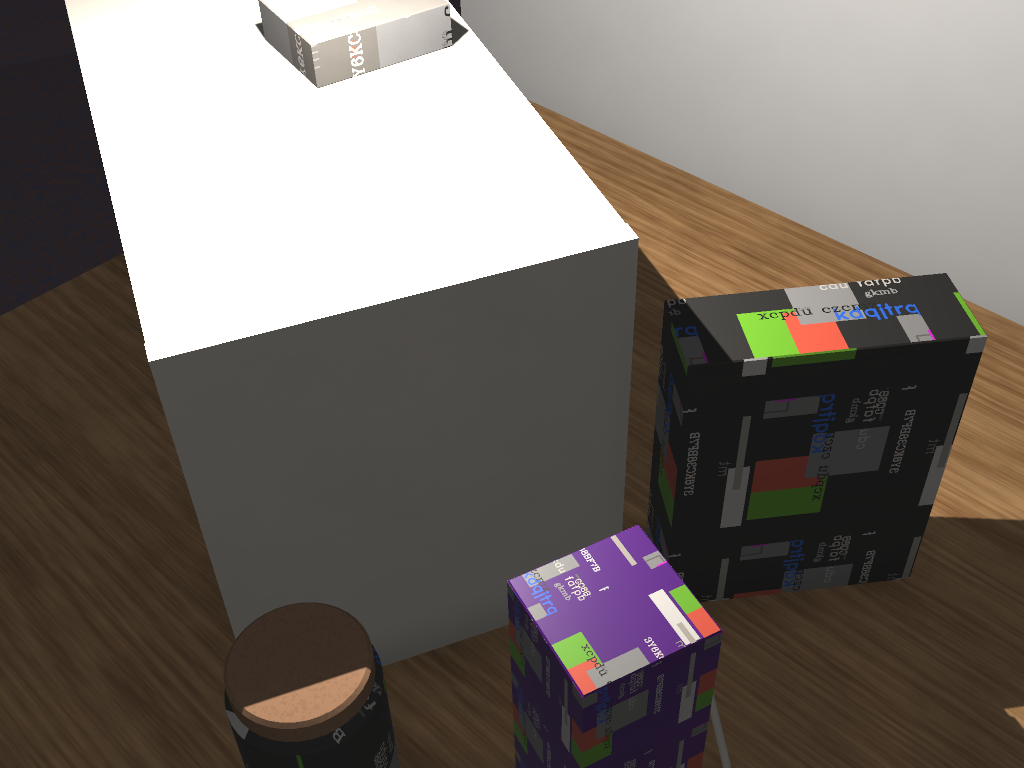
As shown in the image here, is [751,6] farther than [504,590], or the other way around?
[751,6]

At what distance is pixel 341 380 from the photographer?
569 mm

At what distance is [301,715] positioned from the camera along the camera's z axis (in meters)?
0.539

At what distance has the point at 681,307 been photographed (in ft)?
2.136

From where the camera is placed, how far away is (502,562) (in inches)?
27.79

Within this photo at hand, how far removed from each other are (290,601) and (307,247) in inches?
8.06

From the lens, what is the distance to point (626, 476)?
84.0cm

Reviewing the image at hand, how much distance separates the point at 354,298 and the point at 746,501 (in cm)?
27.8

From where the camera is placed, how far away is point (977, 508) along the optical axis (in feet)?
2.658

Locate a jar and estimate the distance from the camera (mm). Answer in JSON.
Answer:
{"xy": [308, 692], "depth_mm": 548}

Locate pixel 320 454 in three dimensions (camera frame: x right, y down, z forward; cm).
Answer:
(-9.6, 3.6, 59.5)

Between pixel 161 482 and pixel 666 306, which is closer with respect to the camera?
pixel 666 306

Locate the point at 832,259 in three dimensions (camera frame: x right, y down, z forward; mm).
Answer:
(277, -108, 1021)

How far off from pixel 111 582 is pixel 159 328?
30.8 cm

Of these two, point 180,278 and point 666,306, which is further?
point 666,306

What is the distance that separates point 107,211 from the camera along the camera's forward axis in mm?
2568

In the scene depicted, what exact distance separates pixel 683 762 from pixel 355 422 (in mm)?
229

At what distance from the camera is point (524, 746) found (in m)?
0.598
